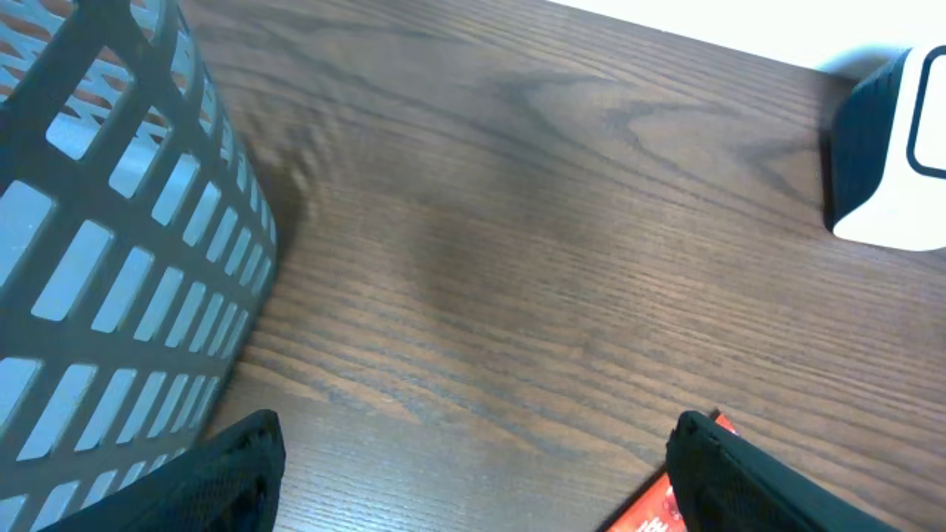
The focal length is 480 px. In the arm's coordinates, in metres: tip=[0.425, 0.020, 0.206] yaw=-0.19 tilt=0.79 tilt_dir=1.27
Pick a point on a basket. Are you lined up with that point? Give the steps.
Basket: pixel (139, 226)
Going straight down, the gripper lands at: (436, 429)
Gap right in the image ≈ -0.096 m
Gap up in the image ≈ 0.057 m
Image right, in the arm's axes = (cos(yaw), sin(yaw)) = (cos(-0.19), sin(-0.19)) = (0.982, -0.189)
Image up, in the arm's axes = (-sin(yaw), cos(yaw)) = (0.189, 0.982)
Move = gap right × image right + gap up × image up = -0.096 × (0.982, -0.189) + 0.057 × (0.189, 0.982) = (-0.083, 0.074) m
New position = tip + move = (0.425, 0.020) + (-0.083, 0.074) = (0.342, 0.094) m
Distance to move = √((-0.083)² + 0.074²) = 0.111 m
Lined up (within 0.02 m)? 0.111 ≥ 0.02, so no
